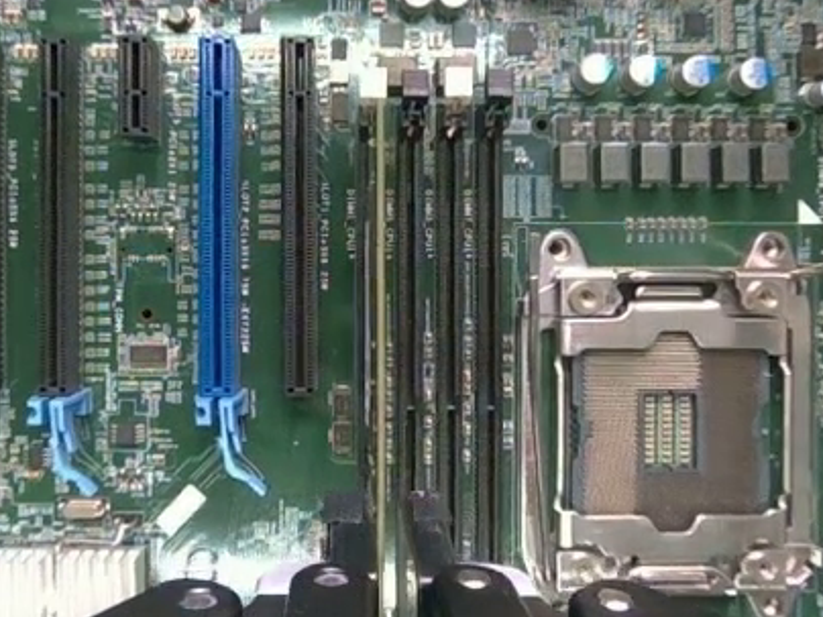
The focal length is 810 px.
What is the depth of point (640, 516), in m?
0.21
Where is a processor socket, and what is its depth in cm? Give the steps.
Location: (669, 444)
Opposite edges: (520, 426), (811, 426)
Span in pixels = 811 − 520 = 291 px
Physical span ≈ 7.7 cm
Depth = focal length × physical span ÷ span in pixels = 810 × 7.7 ÷ 291 = 21.4 cm
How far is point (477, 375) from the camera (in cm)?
20.7
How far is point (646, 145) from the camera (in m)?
0.20
